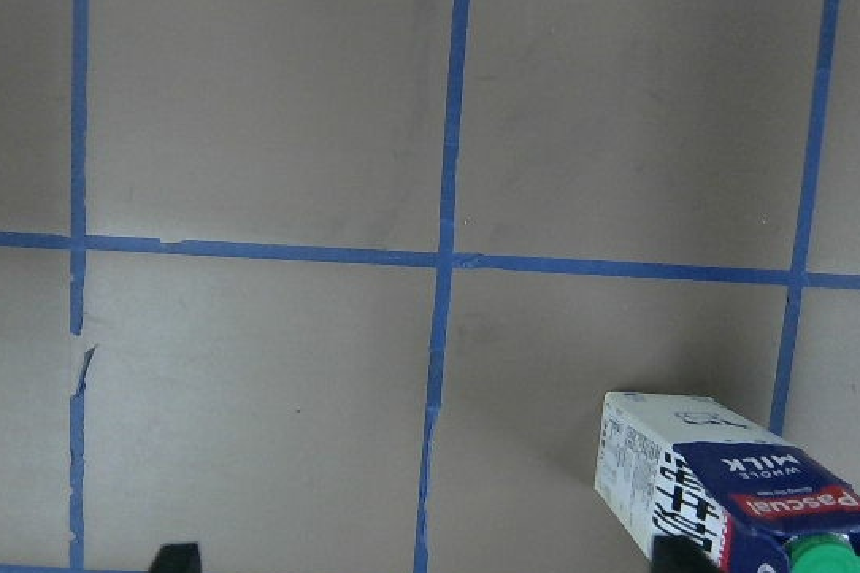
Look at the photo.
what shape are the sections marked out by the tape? roughly square
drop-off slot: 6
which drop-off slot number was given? The drop-off slot is 6.
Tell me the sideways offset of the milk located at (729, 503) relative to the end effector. 15.8 cm to the right.
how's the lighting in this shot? a bit dim, but usable
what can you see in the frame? A milk carton with a green cap, blue tape lines on a grey-brown surface, and two dark gripper tips at the bottom edge.
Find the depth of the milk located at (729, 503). 34.7 cm.
